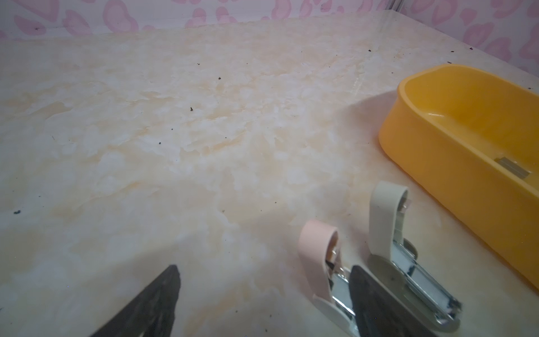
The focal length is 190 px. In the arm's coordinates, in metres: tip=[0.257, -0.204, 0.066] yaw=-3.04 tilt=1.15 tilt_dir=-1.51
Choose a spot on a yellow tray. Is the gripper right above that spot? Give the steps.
Yellow tray: pixel (444, 98)
Going straight down, the gripper lands at: (254, 295)
Offset right in the picture ≈ 0.258 m
Offset up in the picture ≈ 0.210 m
Picture right, in the arm's axes = (cos(yaw), sin(yaw)) = (cos(-3.04), sin(-3.04)) = (-0.995, -0.101)
Picture up, in the arm's axes = (-sin(yaw), cos(yaw)) = (0.101, -0.995)
Move = offset right · picture right + offset up · picture up = 0.258 · (-0.995, -0.101) + 0.210 · (0.101, -0.995) = (-0.235, -0.235) m
Target = tip + move = (0.257, -0.204) + (-0.235, -0.235) = (0.022, -0.439) m
Distance to move = √((-0.235)² + (-0.235)²) = 0.332 m
Lined up (within 0.02 m)? 0.332 ≥ 0.02, so no
